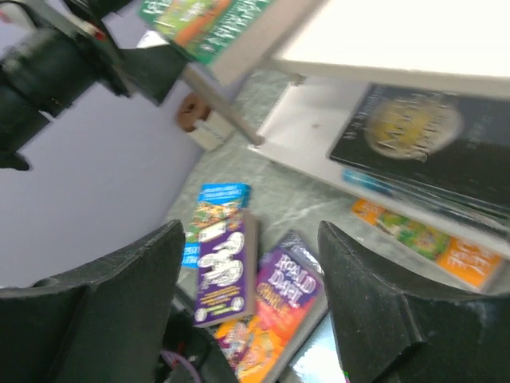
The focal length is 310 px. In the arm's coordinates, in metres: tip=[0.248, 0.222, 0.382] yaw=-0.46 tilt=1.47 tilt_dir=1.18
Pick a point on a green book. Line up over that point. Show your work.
Green book: at (229, 35)
Spot straight below the gripper: (414, 326)
Gap right in the image ≈ -0.016 m
Gap up in the image ≈ 0.157 m
Image right, in the arm's axes = (cos(yaw), sin(yaw)) = (cos(-0.46), sin(-0.46)) = (0.896, -0.444)
Image up, in the arm's axes = (-sin(yaw), cos(yaw)) = (0.444, 0.896)
Move = gap right × image right + gap up × image up = -0.016 × (0.896, -0.444) + 0.157 × (0.444, 0.896) = (0.055, 0.148) m
Goal = tip + move = (0.248, 0.222) + (0.055, 0.148) = (0.303, 0.370) m
Length of the move = √(0.055² + 0.148²) = 0.158 m
Lined up already (within 0.02 m)? 0.158 ≥ 0.02, so no
